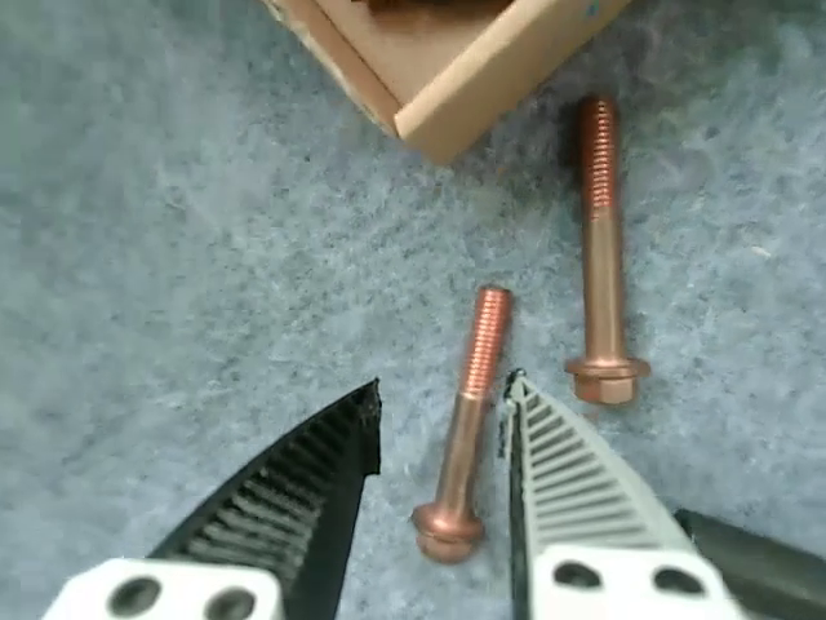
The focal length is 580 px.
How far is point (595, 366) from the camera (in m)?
0.14
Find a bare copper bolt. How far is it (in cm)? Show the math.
Pixel: (448, 526)
Endpoints: (443, 562), (470, 336)
Size in pixels = √((470 - 443)² + (562 - 336)²) = 228 px
Actual size ≈ 6.0 cm
Depth = focal length × actual size / size in pixels = 580 × 6.0 / 228 = 15.3 cm
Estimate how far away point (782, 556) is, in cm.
14.1
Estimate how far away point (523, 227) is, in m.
0.15
